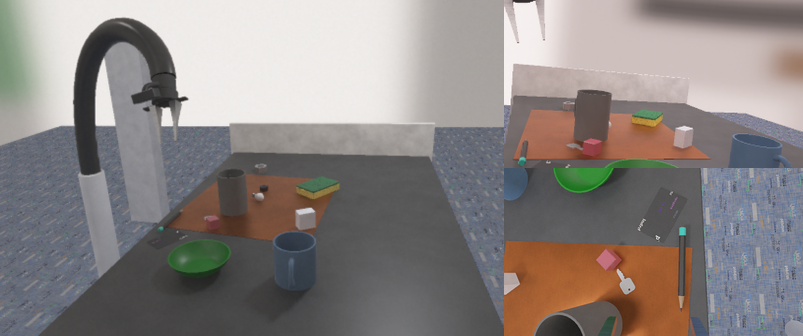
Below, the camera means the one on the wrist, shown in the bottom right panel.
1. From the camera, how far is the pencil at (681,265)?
The camera is 12 in from the pencil at (681,265).
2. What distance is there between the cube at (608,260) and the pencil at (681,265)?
Looks like 5 in.
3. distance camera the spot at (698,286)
Close to 12 in.
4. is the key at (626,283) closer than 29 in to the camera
Yes
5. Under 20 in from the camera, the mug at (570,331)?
Yes
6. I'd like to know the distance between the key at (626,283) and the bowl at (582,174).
9 in
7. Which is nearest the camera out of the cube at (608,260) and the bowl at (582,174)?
The cube is closer.
